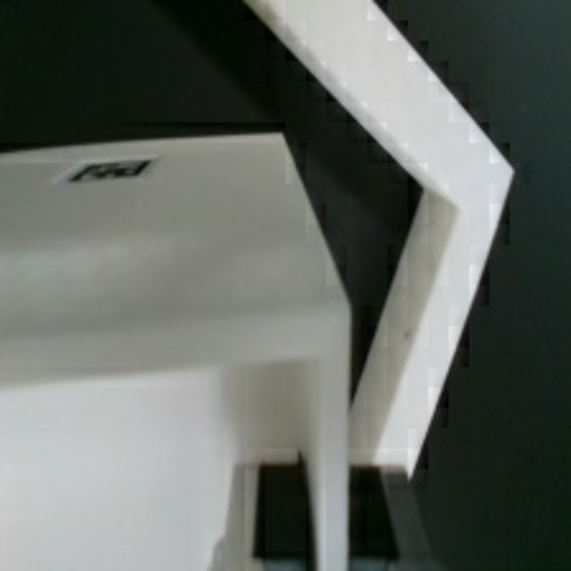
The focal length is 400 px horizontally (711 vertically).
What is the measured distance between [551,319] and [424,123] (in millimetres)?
128

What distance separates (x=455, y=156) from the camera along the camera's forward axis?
0.557ft

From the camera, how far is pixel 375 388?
20.0 centimetres

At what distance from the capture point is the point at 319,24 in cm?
14.9

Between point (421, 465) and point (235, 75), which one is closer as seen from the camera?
point (235, 75)

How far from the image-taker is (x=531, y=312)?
0.752ft

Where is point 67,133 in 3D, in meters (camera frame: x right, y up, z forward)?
(-0.090, 0.034, 0.165)

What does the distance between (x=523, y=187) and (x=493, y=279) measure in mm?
31

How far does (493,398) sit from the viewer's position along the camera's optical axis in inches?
9.18

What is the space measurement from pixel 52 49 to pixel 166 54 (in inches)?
1.71

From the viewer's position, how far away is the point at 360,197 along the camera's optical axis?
0.197 meters

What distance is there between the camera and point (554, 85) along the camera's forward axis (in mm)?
209

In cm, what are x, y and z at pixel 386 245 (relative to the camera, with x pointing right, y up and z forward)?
(4.9, 1.0, 20.4)

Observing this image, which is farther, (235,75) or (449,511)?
(449,511)

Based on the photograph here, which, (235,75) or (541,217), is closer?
(235,75)

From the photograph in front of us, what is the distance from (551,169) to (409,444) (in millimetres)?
118

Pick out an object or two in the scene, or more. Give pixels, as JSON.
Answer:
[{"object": "casing", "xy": [154, 307]}]

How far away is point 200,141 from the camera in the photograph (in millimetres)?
175
